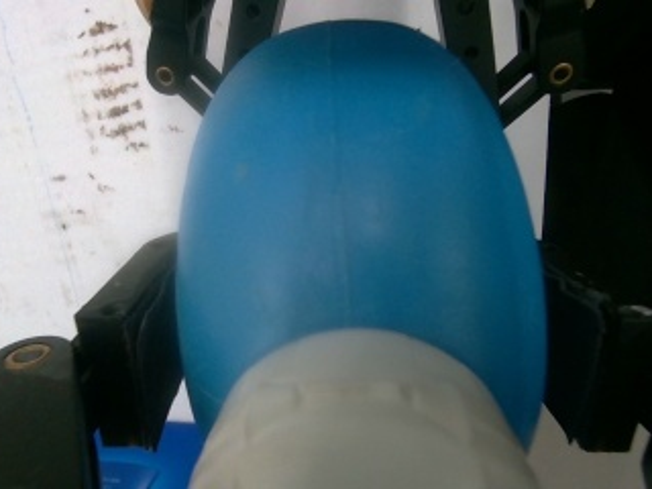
### Depth of the spot at pixel x=410, y=78 minus depth of the grey cap at x=359, y=418 (cm)? Answer in JSON.
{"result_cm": 2.2}

### Depth of the spot at pixel x=164, y=151 minus depth of the spot at pixel x=33, y=386 (cm)? Answer in JSON.
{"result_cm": 20.1}

### distance from camera to the bottle at x=359, y=204 (cm)? Answer in JSON.
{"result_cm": 6.5}

### From where this photo was taken, how far away is the spot at pixel x=241, y=316 (cm)? Answer in JSON.
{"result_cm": 6.5}

